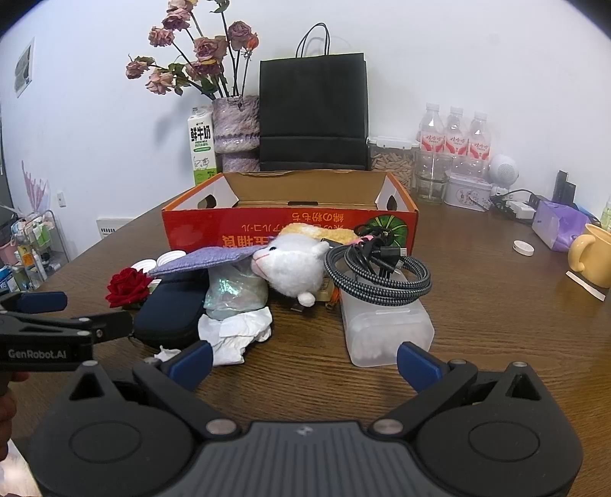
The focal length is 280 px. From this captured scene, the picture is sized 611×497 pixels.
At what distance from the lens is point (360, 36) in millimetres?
509

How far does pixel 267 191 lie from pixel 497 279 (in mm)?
436

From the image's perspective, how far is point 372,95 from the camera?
0.592 metres

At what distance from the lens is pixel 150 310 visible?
0.236 meters

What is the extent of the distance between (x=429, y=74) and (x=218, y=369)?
742 mm

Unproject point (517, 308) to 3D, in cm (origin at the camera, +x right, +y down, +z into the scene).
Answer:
(24.0, 3.7, 25.7)

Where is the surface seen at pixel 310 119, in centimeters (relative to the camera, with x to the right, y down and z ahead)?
(0.9, -35.3, 57.1)

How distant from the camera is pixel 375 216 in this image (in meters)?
0.313

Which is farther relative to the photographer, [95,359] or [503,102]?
[503,102]

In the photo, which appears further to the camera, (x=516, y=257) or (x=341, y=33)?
(x=341, y=33)

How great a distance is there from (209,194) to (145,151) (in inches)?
25.57

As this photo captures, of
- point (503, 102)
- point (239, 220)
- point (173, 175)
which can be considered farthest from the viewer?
point (173, 175)

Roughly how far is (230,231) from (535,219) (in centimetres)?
57.7

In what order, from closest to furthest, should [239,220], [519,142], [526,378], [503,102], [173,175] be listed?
[526,378] → [239,220] → [503,102] → [519,142] → [173,175]

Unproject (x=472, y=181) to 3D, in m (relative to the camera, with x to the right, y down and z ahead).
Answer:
(0.359, -0.205, 0.517)

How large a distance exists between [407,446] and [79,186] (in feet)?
5.257

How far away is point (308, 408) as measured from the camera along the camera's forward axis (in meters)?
0.183

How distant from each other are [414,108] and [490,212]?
311 millimetres

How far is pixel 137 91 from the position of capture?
725 millimetres

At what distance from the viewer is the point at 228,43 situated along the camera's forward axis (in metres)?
0.452

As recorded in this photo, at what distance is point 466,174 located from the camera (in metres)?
0.563

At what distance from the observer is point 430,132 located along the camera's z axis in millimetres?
557
